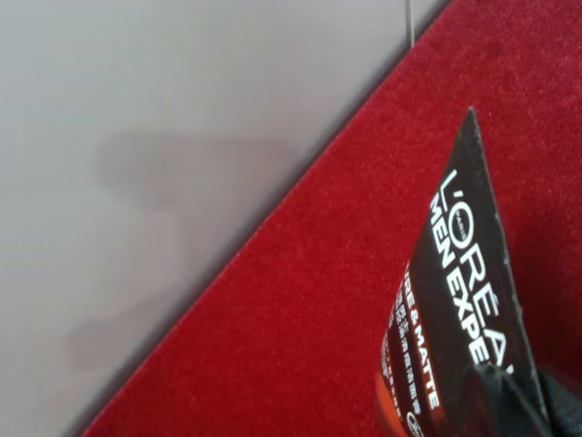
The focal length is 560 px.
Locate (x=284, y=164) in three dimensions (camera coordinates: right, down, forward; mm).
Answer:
(-3, -26, 273)

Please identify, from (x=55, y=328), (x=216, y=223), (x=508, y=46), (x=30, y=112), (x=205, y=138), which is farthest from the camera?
(x=508, y=46)

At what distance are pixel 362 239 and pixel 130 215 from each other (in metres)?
0.10

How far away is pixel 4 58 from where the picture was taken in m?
0.15

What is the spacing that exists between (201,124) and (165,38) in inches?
1.48

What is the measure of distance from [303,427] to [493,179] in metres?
0.14

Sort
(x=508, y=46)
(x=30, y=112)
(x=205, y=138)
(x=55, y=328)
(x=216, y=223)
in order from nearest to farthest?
(x=30, y=112)
(x=55, y=328)
(x=205, y=138)
(x=216, y=223)
(x=508, y=46)

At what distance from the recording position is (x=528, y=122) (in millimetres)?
266

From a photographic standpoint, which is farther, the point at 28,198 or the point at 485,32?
the point at 485,32

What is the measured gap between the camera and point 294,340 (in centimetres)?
23.0

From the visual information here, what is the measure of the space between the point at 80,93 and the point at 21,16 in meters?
0.03

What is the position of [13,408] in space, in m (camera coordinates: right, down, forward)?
(-0.099, 0.068, 0.204)

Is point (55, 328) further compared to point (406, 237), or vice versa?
point (406, 237)

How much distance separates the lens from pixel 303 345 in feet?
0.75

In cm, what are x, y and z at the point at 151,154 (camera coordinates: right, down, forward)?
(-5.1, -2.3, 20.7)

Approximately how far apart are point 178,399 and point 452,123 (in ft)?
0.58

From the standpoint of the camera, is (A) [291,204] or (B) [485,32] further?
(B) [485,32]

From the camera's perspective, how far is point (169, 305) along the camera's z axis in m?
0.25

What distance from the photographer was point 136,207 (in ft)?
0.70

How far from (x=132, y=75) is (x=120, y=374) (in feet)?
0.41

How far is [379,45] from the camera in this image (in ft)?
0.98

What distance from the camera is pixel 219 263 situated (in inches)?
10.17

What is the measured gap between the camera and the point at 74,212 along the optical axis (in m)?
0.19
